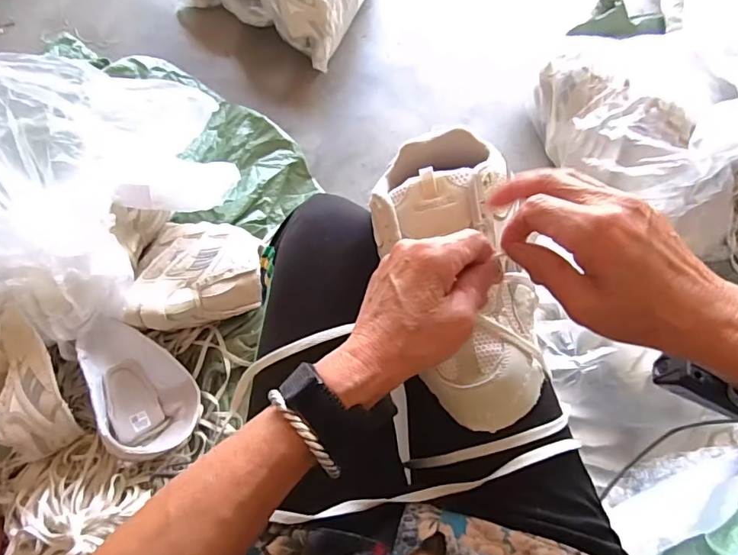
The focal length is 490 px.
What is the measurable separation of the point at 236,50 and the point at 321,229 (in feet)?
3.052

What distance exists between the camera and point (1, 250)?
699 millimetres

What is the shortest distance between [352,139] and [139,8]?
0.668 m

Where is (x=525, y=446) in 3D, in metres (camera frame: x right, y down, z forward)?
(0.125, 0.136, 0.396)

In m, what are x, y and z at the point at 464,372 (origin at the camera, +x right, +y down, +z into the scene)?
(0.072, 0.072, 0.372)

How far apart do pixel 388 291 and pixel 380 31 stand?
1064 millimetres

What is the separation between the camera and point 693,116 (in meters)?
0.876

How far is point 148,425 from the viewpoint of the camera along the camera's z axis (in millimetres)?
794

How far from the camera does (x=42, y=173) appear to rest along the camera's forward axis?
0.672 meters

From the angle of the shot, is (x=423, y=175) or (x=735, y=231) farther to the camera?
(x=735, y=231)

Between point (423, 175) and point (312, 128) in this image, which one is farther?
point (312, 128)

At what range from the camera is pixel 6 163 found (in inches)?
26.50

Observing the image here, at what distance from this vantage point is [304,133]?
1036 mm

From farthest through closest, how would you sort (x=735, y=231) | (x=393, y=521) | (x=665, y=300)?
(x=735, y=231) > (x=393, y=521) > (x=665, y=300)

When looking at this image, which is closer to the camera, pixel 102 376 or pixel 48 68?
pixel 48 68

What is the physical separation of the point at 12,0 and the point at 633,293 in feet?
5.294

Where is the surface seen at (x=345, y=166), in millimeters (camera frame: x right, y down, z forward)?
(-50, -229, 1028)

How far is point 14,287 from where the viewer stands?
2.336ft

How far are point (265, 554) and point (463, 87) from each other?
101.7cm

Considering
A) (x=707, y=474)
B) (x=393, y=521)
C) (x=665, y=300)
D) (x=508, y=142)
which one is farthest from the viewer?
(x=508, y=142)

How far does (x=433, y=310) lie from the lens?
0.896 feet

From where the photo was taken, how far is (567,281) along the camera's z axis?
0.275 m
